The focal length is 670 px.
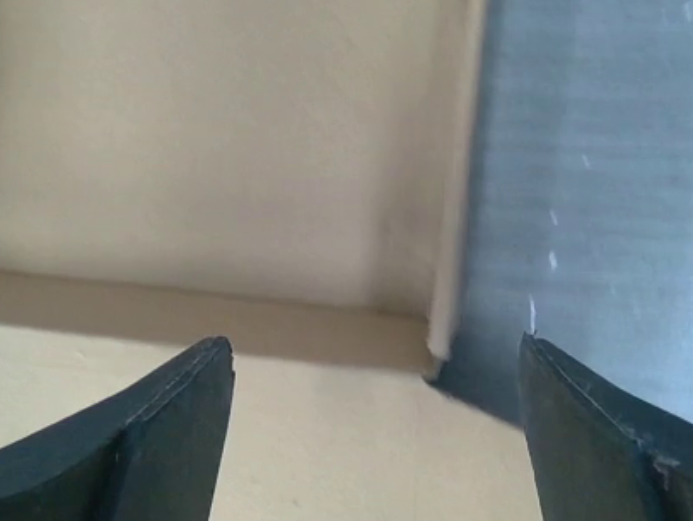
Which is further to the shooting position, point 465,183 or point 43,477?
point 465,183

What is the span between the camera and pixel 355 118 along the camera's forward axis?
0.933 feet

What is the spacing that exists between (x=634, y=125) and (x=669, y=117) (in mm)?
14

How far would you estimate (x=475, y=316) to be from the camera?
27.9cm

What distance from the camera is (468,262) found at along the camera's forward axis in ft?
0.911

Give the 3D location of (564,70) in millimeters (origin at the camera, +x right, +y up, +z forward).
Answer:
(86, 75, 262)

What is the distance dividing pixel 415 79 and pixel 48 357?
18.5 cm

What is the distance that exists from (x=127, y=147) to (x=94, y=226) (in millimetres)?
40

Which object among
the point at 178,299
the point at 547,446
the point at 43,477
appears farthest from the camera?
the point at 178,299

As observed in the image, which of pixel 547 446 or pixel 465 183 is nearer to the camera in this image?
pixel 547 446

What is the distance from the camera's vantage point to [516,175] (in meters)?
0.270

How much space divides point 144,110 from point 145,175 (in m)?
0.029

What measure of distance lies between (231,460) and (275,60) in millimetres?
167

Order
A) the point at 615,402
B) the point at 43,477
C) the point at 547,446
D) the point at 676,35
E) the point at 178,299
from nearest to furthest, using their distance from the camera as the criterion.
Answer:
the point at 43,477, the point at 615,402, the point at 547,446, the point at 676,35, the point at 178,299

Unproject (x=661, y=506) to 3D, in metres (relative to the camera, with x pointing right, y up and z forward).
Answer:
(0.035, -0.027, 0.072)

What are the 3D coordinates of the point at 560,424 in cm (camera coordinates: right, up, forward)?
(3.7, -2.8, 11.2)

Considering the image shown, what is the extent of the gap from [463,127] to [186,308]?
0.460ft

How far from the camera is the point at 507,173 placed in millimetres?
271

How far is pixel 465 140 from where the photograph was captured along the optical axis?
0.274 meters

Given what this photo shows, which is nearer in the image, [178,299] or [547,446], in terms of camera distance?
[547,446]

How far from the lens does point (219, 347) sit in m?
0.142

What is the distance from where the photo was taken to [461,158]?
0.902 feet

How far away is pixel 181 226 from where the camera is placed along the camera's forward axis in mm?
308
